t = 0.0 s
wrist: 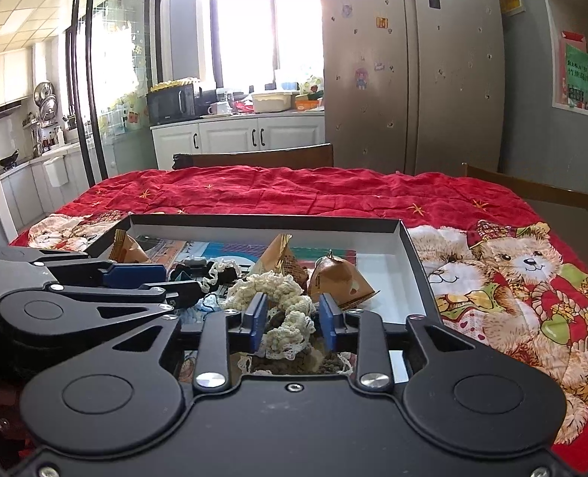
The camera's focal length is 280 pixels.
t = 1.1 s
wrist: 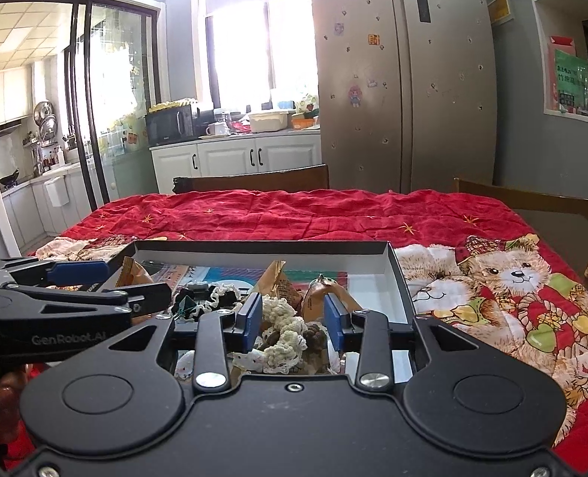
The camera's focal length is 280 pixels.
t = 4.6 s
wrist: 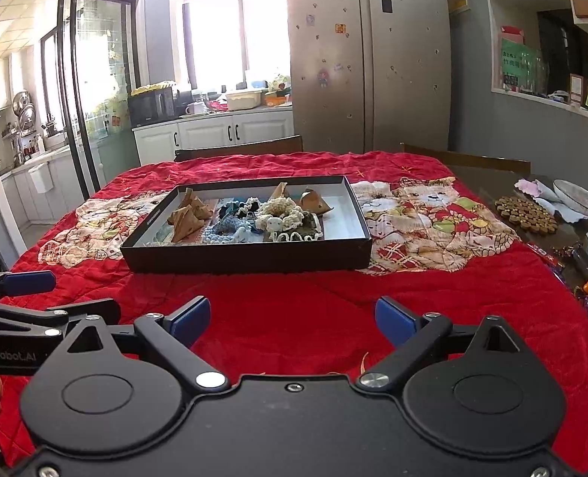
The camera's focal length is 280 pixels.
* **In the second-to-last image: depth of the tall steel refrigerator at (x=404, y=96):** 110.7 centimeters
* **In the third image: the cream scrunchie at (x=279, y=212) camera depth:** 40.6 centimeters
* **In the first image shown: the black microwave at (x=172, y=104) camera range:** 174.7 centimeters
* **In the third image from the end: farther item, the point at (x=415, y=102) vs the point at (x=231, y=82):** the point at (x=231, y=82)
